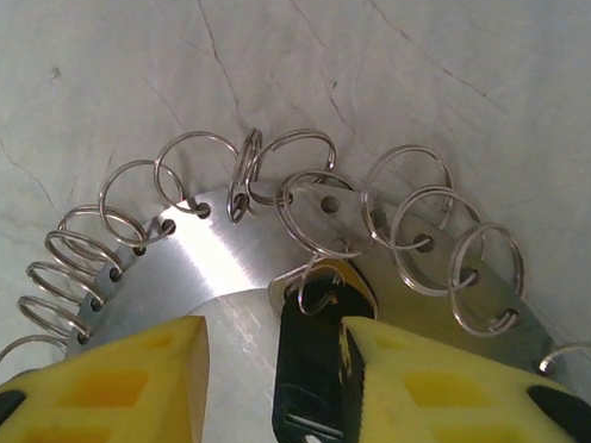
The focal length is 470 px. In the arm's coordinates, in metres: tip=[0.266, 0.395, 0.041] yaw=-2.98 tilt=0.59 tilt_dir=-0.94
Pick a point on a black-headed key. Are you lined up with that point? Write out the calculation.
Black-headed key: at (308, 372)
Where the gripper would land: (299, 314)
Error right in the image: about 0.002 m
Error up in the image: about -0.012 m
Image right, in the arm's axes = (cos(yaw), sin(yaw)) = (cos(-2.98), sin(-2.98)) = (-0.987, -0.161)
Image up, in the arm's axes = (-sin(yaw), cos(yaw)) = (0.161, -0.987)
Move = error right * image right + error up * image up = 0.002 * (-0.987, -0.161) + (-0.012) * (0.161, -0.987) = (-0.004, 0.012) m
New position = tip + move = (0.266, 0.395) + (-0.004, 0.012) = (0.262, 0.407) m
Distance to move = sqrt((-0.004)^2 + 0.012^2) = 0.013 m
Lined up (within 0.02 m)? 0.013 < 0.02, so yes
